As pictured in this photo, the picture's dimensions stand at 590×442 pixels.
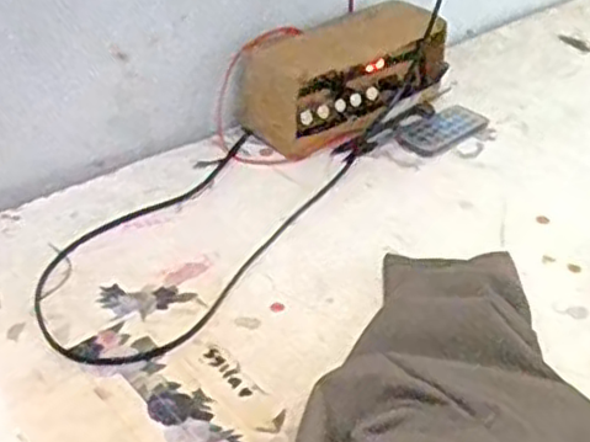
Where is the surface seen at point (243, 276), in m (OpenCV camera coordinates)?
(-0.035, 0.038, 0.547)

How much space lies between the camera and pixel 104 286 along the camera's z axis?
53.9cm

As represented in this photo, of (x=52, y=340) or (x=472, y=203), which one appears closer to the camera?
(x=52, y=340)

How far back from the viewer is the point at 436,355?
0.45 metres

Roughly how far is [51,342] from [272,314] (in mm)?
138

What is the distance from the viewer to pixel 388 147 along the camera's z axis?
670mm

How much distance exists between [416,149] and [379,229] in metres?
0.11

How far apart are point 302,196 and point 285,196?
0.01 metres

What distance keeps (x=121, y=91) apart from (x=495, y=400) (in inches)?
15.03

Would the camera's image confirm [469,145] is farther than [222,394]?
Yes

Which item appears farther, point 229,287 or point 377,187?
point 377,187

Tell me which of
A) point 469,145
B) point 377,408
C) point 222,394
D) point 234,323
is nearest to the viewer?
point 377,408

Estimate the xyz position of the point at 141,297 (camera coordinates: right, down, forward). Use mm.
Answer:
(-101, 50, 532)

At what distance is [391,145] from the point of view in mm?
672

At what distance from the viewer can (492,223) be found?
1.950 feet

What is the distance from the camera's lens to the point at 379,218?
59.6 cm

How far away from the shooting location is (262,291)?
53.7cm

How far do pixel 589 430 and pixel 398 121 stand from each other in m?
0.36

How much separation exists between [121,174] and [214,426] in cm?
27.2

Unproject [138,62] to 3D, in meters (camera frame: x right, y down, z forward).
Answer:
(-0.123, -0.125, 0.638)

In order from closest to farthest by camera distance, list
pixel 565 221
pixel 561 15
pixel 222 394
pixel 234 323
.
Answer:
pixel 222 394
pixel 234 323
pixel 565 221
pixel 561 15

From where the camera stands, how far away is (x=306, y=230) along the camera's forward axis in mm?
588

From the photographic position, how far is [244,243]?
0.57m
